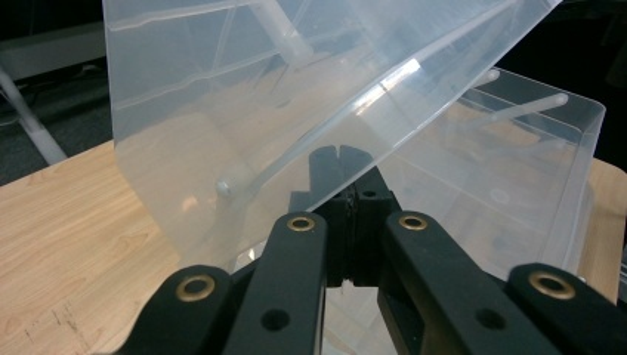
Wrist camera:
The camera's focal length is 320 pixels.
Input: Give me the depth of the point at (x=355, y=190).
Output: about 9.3 cm
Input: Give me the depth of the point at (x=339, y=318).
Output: about 29.0 cm
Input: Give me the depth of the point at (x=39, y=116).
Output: about 150.7 cm
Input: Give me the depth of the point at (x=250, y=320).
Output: about 5.1 cm
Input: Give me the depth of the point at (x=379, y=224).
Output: about 8.7 cm
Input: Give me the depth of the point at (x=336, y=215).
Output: about 8.9 cm
